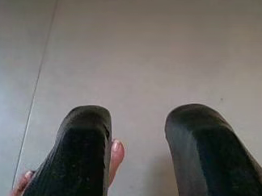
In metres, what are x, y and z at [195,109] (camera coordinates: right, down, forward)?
(0.018, 0.003, 0.093)

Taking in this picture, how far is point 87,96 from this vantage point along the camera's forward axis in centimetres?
70.2

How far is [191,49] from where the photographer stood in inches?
26.53

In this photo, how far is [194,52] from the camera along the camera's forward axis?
67.2cm

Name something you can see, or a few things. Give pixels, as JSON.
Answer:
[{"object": "floor tiles", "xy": [180, 26]}]

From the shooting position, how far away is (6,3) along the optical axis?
2.474 ft

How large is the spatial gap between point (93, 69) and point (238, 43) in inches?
11.90

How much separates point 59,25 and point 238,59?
38.8 cm

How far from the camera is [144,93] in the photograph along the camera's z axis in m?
0.683

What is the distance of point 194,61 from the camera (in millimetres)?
671

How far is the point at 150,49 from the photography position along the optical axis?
687 millimetres

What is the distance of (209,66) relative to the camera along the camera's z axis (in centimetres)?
66.6

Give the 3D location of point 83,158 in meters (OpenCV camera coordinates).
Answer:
(-0.009, 0.012, 0.064)

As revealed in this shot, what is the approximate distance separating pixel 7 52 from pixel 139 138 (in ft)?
1.184

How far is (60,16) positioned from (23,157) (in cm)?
32.6
